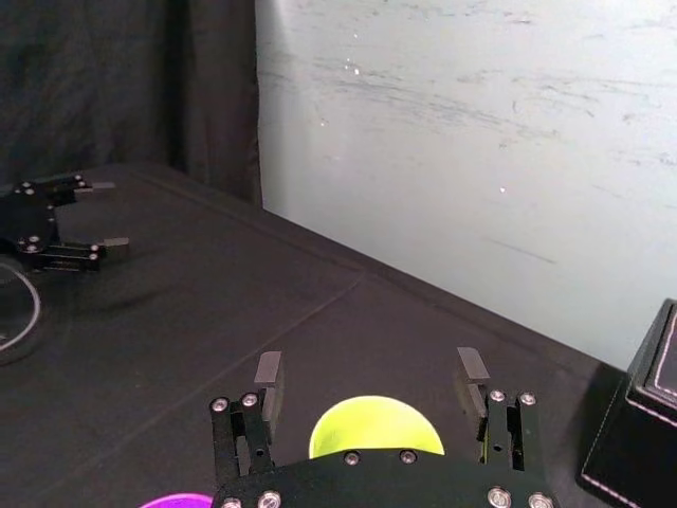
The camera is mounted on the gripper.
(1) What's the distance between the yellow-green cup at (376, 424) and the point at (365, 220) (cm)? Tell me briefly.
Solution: Somewhere around 65.5 centimeters.
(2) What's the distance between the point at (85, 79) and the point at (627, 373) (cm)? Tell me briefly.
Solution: Somewhere around 86.4 centimeters.
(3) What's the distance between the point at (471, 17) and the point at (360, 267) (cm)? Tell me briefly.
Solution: Somewhere around 40.5 centimeters.
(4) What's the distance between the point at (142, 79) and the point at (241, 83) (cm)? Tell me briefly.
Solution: Somewhere around 18.0 centimeters.
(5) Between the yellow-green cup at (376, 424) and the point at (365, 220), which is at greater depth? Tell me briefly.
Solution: That would be the point at (365, 220).
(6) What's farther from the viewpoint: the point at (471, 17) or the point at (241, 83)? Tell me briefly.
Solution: I think the point at (241, 83).
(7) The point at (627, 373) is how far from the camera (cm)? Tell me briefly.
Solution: Roughly 31.5 centimeters.
